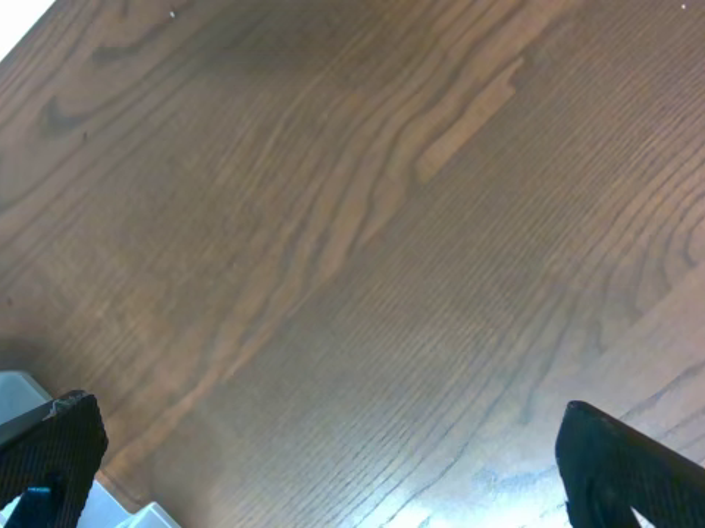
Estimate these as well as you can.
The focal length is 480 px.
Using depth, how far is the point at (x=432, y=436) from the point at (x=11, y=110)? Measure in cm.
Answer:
45.0
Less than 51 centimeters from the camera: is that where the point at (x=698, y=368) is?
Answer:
yep
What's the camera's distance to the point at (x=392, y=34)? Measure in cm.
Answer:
37.6
